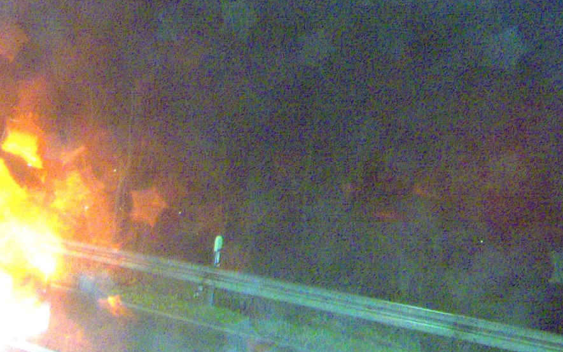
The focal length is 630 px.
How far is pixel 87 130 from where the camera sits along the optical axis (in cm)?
1657

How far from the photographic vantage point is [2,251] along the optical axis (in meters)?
4.74

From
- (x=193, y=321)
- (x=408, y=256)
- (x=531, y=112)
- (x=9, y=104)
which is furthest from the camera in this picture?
(x=9, y=104)

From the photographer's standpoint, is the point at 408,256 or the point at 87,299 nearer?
the point at 87,299

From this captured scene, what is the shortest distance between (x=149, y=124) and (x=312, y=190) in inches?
198

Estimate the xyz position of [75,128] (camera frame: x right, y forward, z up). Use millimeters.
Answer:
(-5587, 16831, 1218)

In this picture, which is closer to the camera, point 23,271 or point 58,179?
point 23,271

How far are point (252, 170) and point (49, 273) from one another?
11019mm

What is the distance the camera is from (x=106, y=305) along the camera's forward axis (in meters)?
10.1

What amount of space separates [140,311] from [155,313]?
0.25m

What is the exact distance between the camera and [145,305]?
32.6 ft

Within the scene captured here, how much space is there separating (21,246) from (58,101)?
13.1 m

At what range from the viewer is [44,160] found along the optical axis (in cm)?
2060

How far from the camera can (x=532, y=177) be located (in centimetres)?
1509

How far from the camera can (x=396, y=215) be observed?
14.9 metres

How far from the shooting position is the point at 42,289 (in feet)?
16.6

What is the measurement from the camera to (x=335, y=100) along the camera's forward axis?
55.4ft

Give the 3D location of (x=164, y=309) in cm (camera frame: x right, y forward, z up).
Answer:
(-186, 974, -203)

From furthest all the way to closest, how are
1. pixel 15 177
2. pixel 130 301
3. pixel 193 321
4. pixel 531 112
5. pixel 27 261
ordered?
pixel 15 177
pixel 531 112
pixel 130 301
pixel 193 321
pixel 27 261

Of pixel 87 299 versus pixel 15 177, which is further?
pixel 15 177

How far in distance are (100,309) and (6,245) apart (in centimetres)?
479

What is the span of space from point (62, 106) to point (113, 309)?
8958mm

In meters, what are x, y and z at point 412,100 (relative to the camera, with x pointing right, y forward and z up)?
(3.48, 17.15, 1.91)
